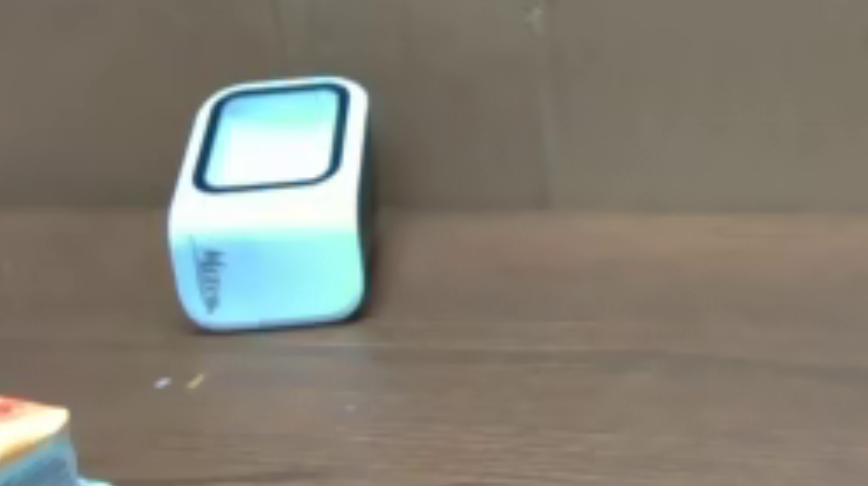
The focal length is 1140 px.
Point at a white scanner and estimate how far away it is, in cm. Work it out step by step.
Location: (278, 201)
Edges: (169, 204), (369, 204)
Apparent size = 369 - 169 = 200 px
True size ≈ 9.5 cm
Depth = focal length × true size / apparent size = 1140 × 9.5 / 200 = 54.1 cm
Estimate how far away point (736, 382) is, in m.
0.479
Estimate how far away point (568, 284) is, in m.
0.572
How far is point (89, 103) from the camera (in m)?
0.699
